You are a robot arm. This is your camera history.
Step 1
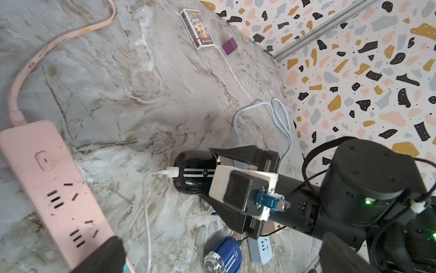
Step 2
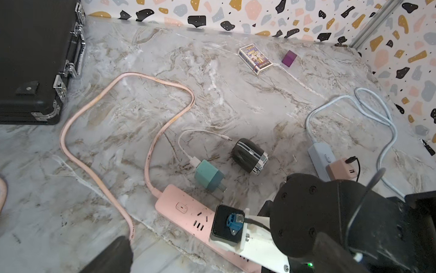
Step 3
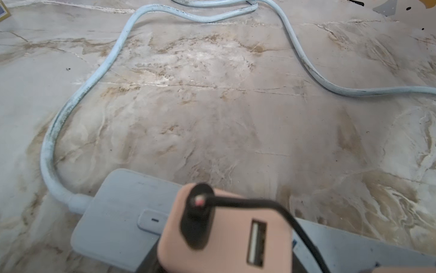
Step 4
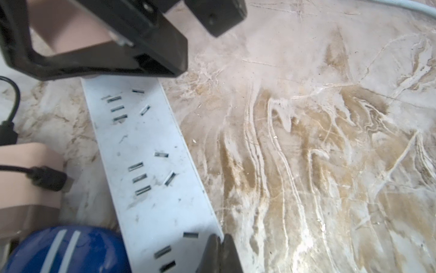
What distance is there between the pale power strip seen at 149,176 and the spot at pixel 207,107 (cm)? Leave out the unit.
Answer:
6.8
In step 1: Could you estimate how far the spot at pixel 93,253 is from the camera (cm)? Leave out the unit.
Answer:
8.2
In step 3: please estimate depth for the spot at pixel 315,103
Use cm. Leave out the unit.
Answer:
21.0
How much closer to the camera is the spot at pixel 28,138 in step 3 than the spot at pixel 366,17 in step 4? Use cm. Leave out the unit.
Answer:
6.6
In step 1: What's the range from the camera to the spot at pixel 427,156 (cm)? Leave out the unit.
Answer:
59.9
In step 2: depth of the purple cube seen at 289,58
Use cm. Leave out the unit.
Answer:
59.4
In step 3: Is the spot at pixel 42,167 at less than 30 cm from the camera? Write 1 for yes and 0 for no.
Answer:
1
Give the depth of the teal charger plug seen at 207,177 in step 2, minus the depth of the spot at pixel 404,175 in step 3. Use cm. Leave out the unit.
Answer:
16.9
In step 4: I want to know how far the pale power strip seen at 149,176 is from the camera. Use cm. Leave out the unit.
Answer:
10.9
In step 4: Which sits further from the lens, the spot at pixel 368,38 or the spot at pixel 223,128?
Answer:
spot at pixel 368,38
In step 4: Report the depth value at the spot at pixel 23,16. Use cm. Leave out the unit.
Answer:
6.8
